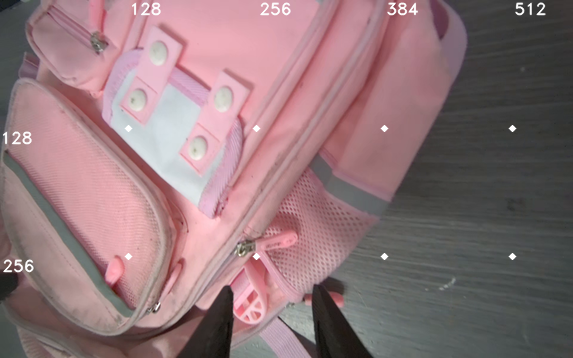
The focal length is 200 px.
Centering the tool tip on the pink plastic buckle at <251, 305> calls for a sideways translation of 15mm left.
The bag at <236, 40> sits 111mm from the camera.
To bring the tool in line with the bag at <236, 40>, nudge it left.
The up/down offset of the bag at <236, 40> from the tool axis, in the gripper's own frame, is 102mm up.
